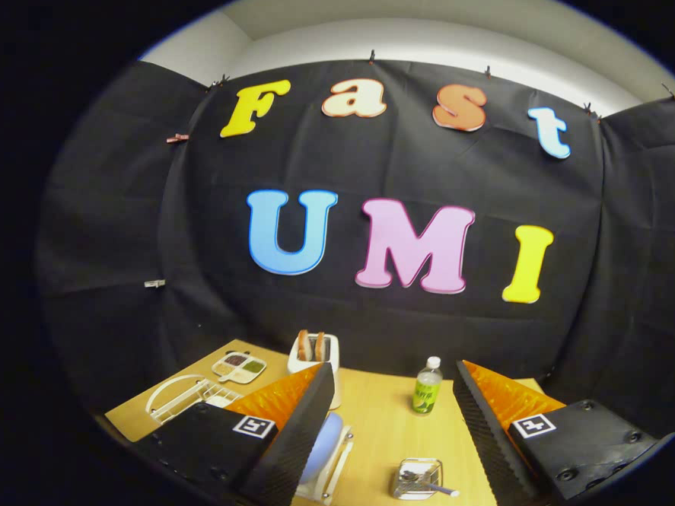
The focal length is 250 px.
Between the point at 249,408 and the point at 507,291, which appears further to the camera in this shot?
the point at 507,291

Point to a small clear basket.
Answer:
(416,478)

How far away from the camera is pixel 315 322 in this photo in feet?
2.660

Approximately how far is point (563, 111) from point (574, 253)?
0.748 metres

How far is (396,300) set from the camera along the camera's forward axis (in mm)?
746

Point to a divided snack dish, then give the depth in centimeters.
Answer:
[239, 366], 66.8 centimeters

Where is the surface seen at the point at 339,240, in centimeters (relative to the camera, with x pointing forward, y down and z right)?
(77.3, -4.6, 0.3)

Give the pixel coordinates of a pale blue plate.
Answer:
(327, 442)

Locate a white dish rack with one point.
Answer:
[334,472]

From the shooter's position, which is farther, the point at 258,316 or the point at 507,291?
the point at 258,316

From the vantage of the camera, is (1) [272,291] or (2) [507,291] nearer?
(2) [507,291]

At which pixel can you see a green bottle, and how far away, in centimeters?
(427, 389), 45.6 centimeters

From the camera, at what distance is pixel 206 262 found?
905 millimetres

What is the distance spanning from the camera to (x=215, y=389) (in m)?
0.531

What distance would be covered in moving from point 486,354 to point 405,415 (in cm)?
42.1

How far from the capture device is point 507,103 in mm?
622

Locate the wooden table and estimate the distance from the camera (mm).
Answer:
[382,438], 407 mm

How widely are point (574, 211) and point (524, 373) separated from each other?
76.9cm

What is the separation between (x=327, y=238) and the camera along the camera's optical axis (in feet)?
2.560

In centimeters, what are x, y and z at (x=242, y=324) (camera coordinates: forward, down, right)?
(91.7, 31.3, -39.7)

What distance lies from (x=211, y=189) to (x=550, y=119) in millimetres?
1396

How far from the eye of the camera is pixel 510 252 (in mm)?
661

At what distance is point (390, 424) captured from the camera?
1.501 ft
